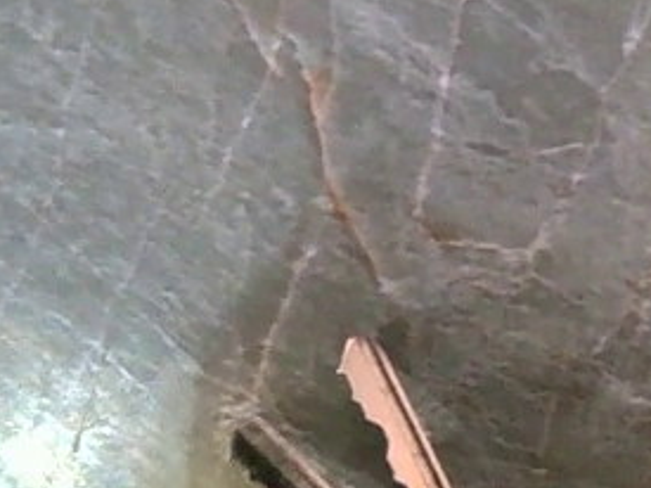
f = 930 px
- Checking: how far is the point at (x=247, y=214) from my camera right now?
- ~4 in
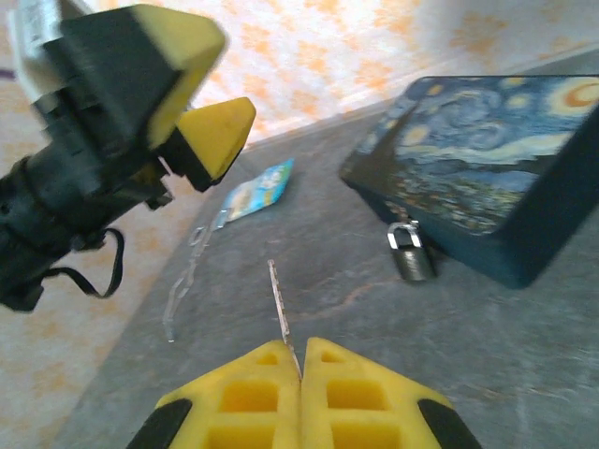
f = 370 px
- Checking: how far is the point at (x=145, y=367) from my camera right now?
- ~20 in
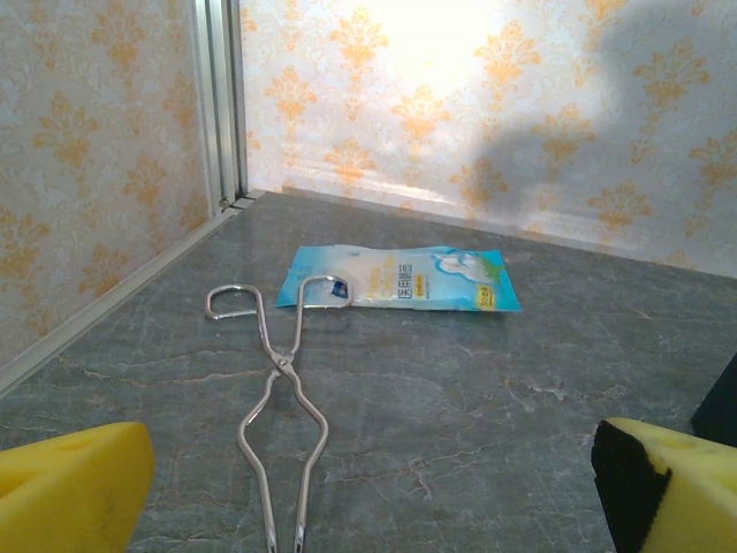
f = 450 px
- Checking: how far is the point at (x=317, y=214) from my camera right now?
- ~18 in
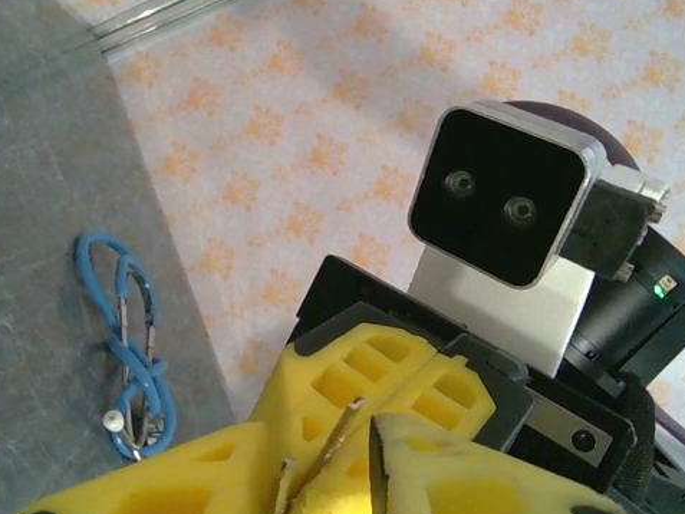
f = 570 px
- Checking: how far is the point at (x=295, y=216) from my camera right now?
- ~29 in
